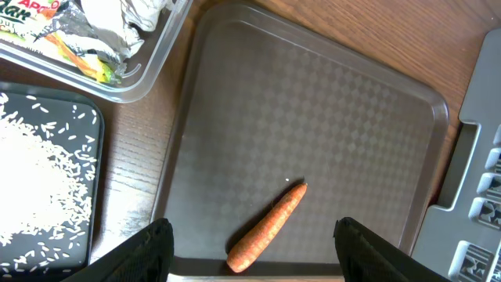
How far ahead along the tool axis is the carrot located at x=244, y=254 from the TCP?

13.0 centimeters

